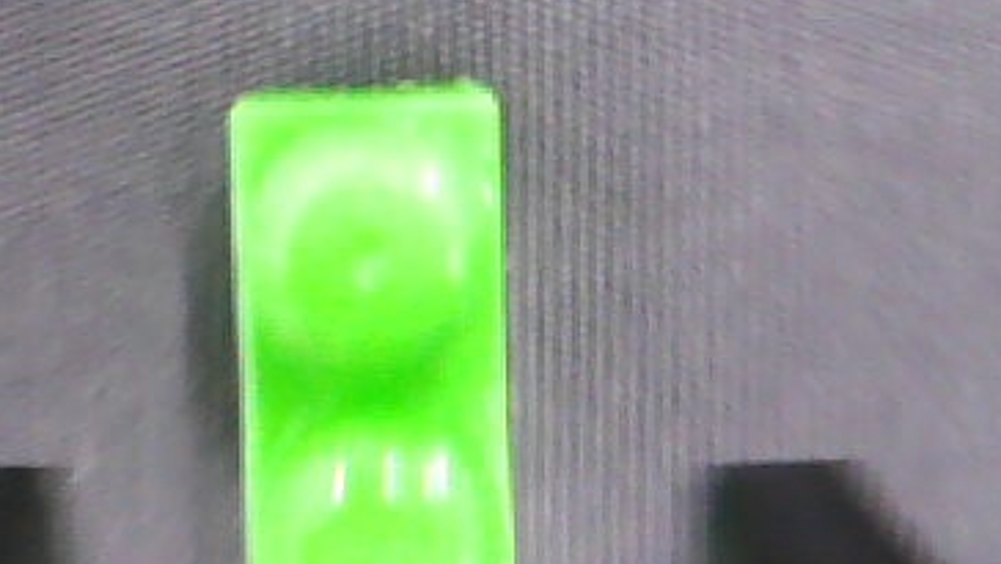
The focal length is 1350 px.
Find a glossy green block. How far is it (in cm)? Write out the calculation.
Position in the image: (369, 204)
Edge pixels: (243, 394), (504, 387)
Span in the image = √((504 - 243)² + (394 - 387)²) = 261 px
Real span ≈ 2.9 cm
Depth = focal length · real span / span in the image = 1350 · 2.9 / 261 = 15.0 cm
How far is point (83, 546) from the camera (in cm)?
18.6
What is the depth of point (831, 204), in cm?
17.7
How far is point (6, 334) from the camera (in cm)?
18.3
